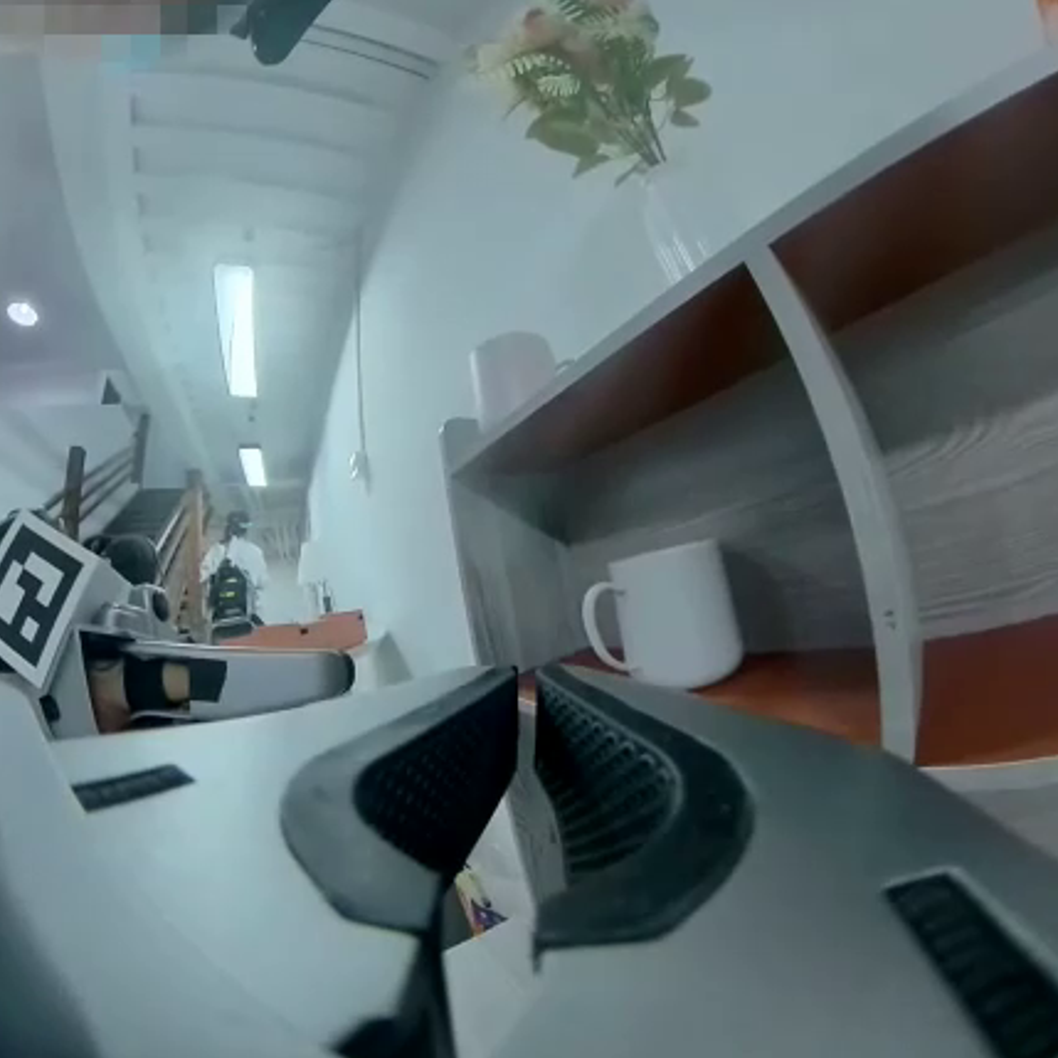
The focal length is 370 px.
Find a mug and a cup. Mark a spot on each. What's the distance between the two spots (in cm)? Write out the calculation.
Mug: at (674, 600), depth ≈ 22.3 cm
Cup: at (511, 368), depth ≈ 32.1 cm
Offset across the image ≈ 20.8 cm
Depth offset = 32.1 - 22.3 = 9.8 cm
Total distance = √(offset across the image² + depth offset²) = √(20.8² + 9.8²) = 23.0 cm
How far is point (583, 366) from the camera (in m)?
0.21
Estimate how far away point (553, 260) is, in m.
0.44
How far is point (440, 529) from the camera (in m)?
0.77
